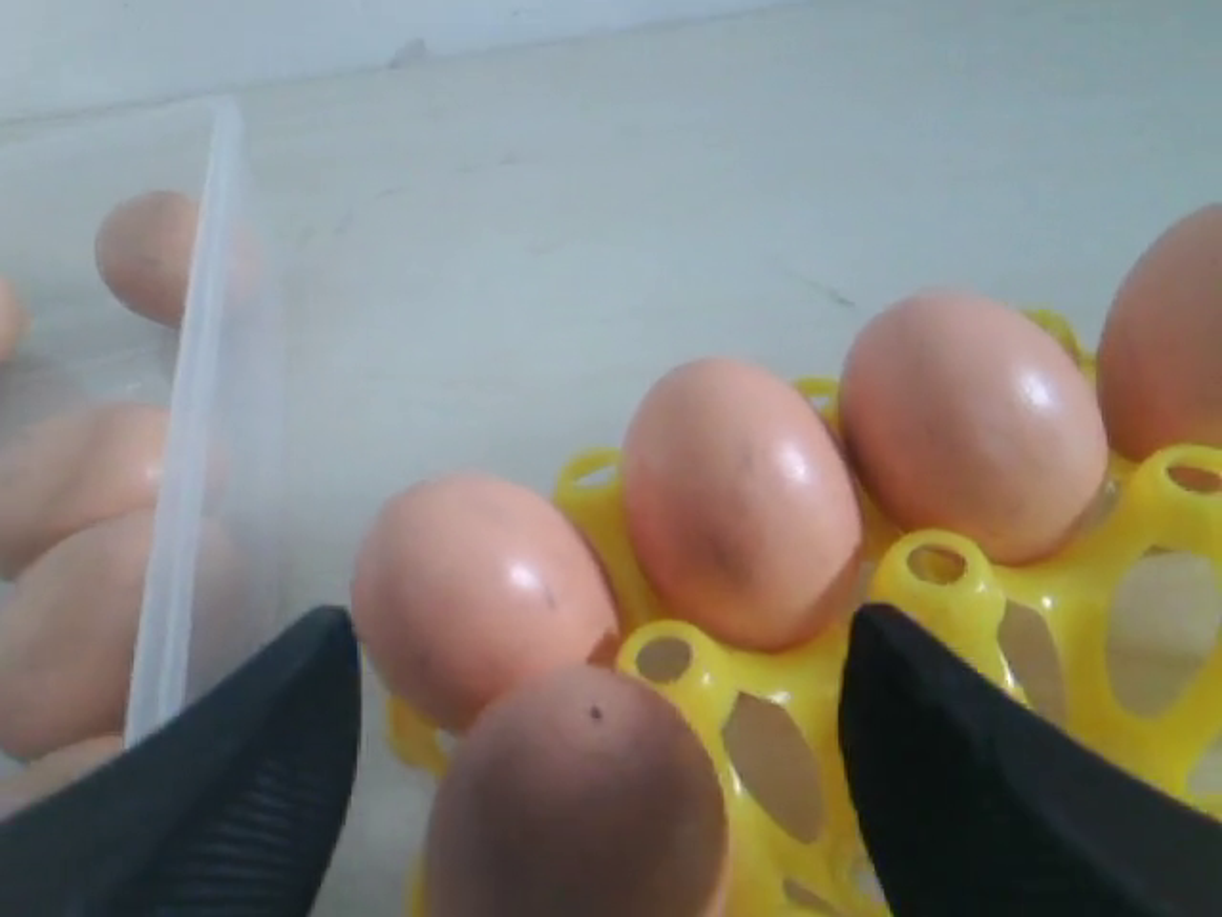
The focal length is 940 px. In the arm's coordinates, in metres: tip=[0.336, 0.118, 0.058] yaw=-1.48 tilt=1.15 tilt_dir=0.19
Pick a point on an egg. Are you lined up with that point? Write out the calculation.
Egg: at (575, 805)
Where the gripper would land if it went straight down: (683, 878)
Error right in the picture: about -0.001 m
Error up in the picture: about -0.021 m (measured in the arm's xy plane; from this camera angle, the point appears above the landing spot)
Picture right, in the arm's axes = (cos(yaw), sin(yaw)) = (cos(-1.48), sin(-1.48)) = (0.091, -0.996)
Picture up, in the arm's axes = (-sin(yaw), cos(yaw)) = (0.996, 0.091)
Move = error right * picture right + error up * picture up = -0.001 * (0.091, -0.996) + (-0.021) * (0.996, 0.091) = (-0.021, -0.001) m
Target = tip + move = (0.336, 0.118) + (-0.021, -0.001) = (0.315, 0.117) m
Distance to move = sqrt((-0.021)^2 + (-0.001)^2) = 0.021 m
Lined up (within 0.02 m)? 0.021 >= 0.02, so no
